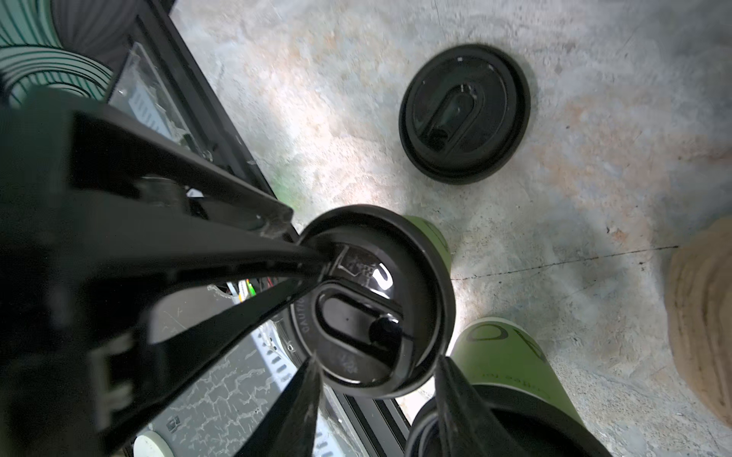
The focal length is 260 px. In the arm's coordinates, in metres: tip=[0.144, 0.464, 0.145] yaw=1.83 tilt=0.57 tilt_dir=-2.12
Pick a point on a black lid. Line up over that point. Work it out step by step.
Black lid: pixel (466, 103)
Going straight down, the gripper lands at: (386, 352)
Gap right in the picture ≈ 0.024 m
Gap up in the picture ≈ 0.120 m
Picture right, in the arm's axes = (cos(yaw), sin(yaw)) = (cos(1.83), sin(1.83)) = (-0.256, 0.967)
Picture up, in the arm's axes = (-sin(yaw), cos(yaw)) = (-0.967, -0.256)
Move = gap right × picture right + gap up × picture up = 0.024 × (-0.256, 0.967) + 0.120 × (-0.967, -0.256) = (-0.122, -0.008) m
Target = tip + move = (0.144, 0.464) + (-0.122, -0.008) = (0.022, 0.456) m
Length of the move = √((-0.122)² + (-0.008)²) = 0.122 m
Lined up already (within 0.02 m)? 0.122 ≥ 0.02, so no
